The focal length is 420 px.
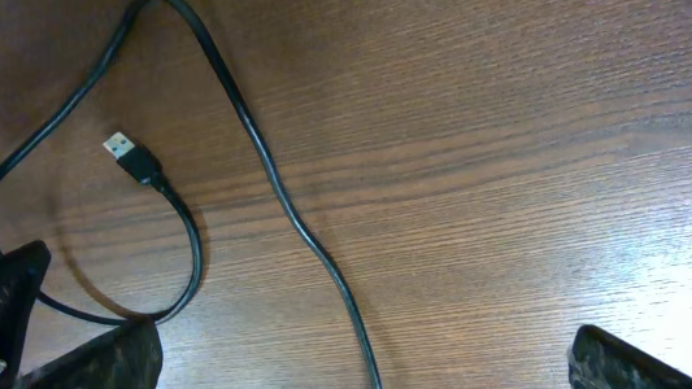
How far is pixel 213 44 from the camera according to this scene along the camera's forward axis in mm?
227

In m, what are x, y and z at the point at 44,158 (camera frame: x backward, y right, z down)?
(-0.276, -0.190, -0.023)

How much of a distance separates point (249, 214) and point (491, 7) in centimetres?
16.6

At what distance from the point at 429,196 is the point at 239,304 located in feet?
0.446

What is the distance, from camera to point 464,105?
0.201 meters

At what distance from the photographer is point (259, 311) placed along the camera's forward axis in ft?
0.858

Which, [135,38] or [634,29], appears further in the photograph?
[135,38]

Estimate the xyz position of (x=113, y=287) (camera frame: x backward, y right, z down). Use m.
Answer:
(-0.287, -0.154, 0.062)

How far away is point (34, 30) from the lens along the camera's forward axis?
0.836ft

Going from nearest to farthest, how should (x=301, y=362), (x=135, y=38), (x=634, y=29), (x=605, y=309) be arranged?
(x=634, y=29) → (x=605, y=309) → (x=135, y=38) → (x=301, y=362)

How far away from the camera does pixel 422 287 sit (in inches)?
9.04

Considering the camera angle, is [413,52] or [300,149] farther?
[300,149]

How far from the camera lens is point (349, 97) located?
215 mm

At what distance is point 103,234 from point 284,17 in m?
0.181

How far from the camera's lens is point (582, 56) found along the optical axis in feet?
0.599

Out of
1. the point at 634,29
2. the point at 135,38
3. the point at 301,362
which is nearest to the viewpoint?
the point at 634,29

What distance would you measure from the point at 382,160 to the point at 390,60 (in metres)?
0.050

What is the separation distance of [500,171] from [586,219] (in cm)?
4.8

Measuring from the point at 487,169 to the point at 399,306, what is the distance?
0.091 meters

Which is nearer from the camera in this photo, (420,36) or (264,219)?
(420,36)

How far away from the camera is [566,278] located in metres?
0.208

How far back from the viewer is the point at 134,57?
0.242 metres

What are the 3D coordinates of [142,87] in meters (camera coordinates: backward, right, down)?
(-0.245, -0.115, -0.061)
